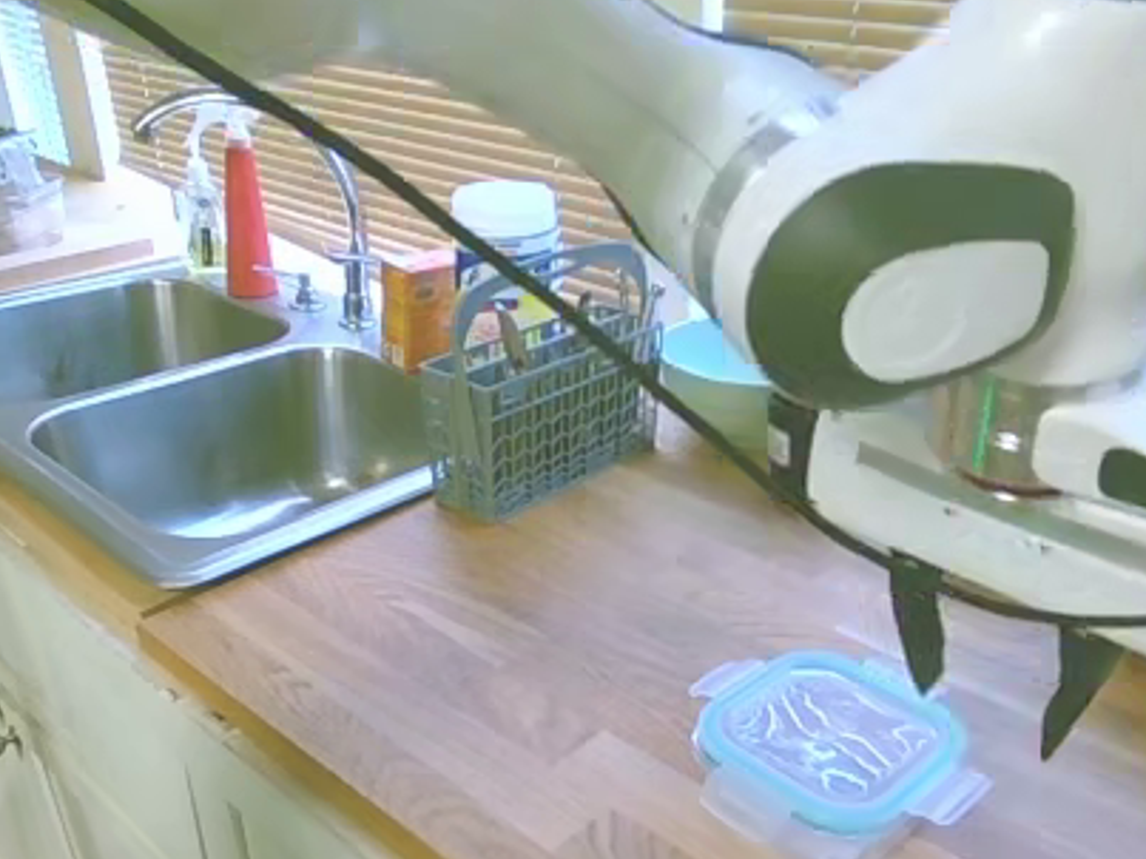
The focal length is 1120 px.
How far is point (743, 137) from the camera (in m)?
0.381
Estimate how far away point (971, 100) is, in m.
0.342
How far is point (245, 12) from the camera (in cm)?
26.1
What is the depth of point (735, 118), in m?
0.393
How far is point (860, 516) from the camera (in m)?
0.536
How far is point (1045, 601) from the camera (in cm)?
48.3
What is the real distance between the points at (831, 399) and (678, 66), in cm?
14.5
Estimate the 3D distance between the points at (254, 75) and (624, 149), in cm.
17.5
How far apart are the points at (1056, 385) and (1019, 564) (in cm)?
10.4
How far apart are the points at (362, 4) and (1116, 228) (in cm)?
24.6
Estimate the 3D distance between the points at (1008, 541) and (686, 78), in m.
0.233
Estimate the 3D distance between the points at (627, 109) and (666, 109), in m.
0.015
